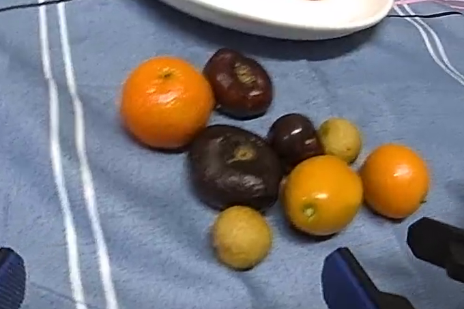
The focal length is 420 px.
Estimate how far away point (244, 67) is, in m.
0.23
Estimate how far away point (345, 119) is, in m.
0.24
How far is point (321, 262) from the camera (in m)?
0.18
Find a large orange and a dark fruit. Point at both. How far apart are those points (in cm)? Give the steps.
Large orange: at (166, 102), depth ≈ 19.3 cm
Dark fruit: at (241, 86), depth ≈ 22.7 cm
Difference in the image plane ≈ 4.3 cm
Depth difference = 22.7 - 19.3 = 3.4 cm
Distance = sqrt(difference in the image plane^2 + depth difference^2) = sqrt(4.3^2 + 3.4^2) = 5.5 cm
